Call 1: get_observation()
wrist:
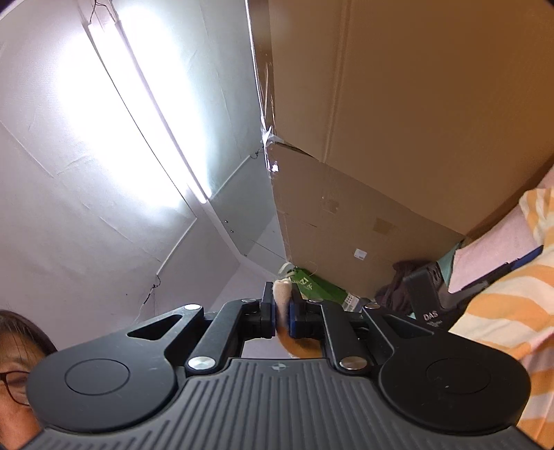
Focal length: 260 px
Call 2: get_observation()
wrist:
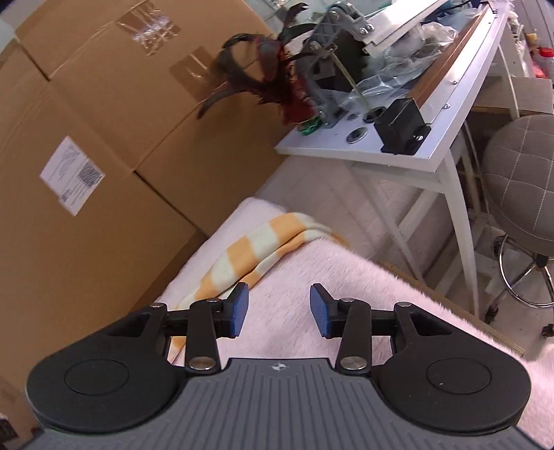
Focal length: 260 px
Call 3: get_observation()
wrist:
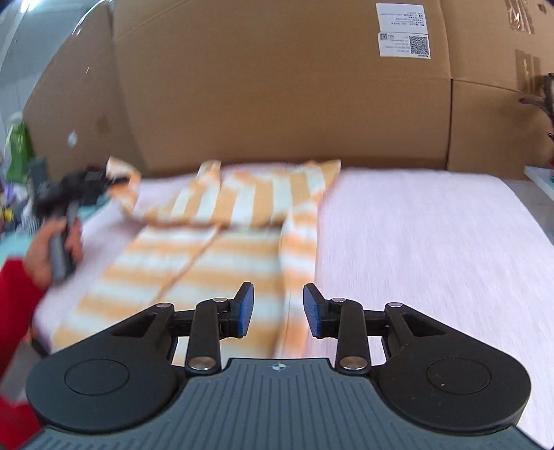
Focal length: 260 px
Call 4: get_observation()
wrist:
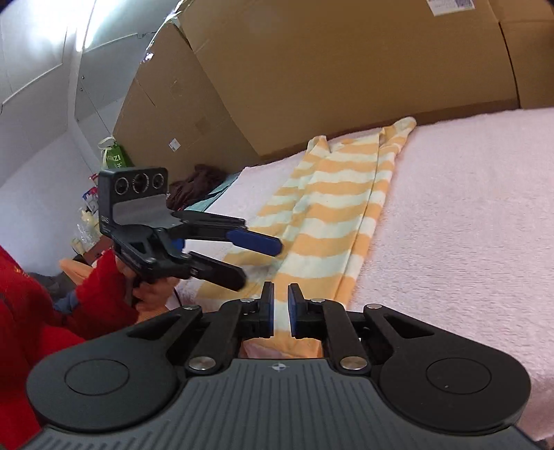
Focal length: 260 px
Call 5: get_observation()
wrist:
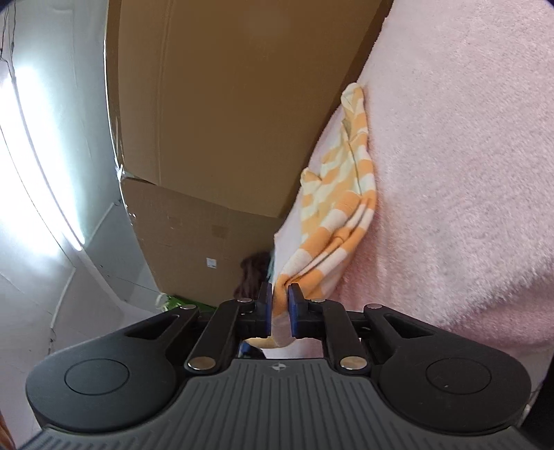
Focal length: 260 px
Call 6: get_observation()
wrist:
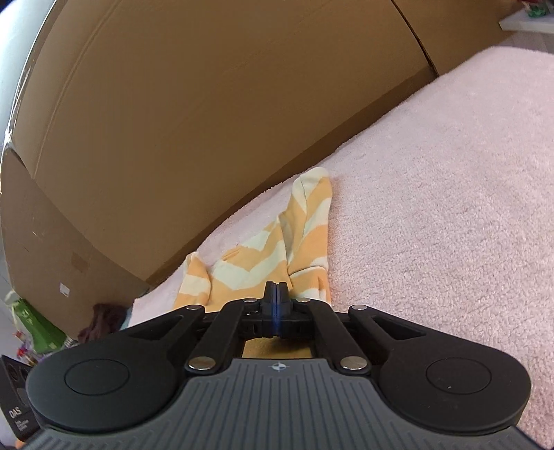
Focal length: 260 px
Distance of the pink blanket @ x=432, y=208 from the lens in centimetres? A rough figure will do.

About 14cm.

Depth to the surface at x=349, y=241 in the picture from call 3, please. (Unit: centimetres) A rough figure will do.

About 22cm.

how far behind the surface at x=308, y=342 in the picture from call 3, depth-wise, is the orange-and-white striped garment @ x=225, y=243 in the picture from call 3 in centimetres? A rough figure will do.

About 12cm.

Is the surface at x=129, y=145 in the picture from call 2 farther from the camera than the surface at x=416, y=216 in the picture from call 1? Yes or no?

No.

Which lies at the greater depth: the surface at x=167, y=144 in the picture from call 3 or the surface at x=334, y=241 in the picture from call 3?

The surface at x=167, y=144 in the picture from call 3.

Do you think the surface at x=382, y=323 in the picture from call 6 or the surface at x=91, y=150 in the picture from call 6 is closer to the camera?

The surface at x=382, y=323 in the picture from call 6.

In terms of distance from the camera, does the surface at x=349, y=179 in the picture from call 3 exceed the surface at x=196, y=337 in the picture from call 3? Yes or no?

Yes.

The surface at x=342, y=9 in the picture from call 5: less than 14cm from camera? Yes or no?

No.

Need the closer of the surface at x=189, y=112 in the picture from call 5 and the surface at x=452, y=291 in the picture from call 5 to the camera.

The surface at x=452, y=291 in the picture from call 5.

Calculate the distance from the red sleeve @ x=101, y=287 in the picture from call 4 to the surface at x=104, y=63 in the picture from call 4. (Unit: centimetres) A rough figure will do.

About 185cm.

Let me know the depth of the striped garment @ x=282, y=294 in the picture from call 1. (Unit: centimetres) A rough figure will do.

About 11cm.

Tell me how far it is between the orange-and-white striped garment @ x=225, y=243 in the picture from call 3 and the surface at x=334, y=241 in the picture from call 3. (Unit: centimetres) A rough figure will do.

About 10cm.

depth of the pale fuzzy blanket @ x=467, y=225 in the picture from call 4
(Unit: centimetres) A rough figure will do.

About 17cm.

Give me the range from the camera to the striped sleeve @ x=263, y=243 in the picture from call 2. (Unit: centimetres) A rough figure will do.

About 22cm.

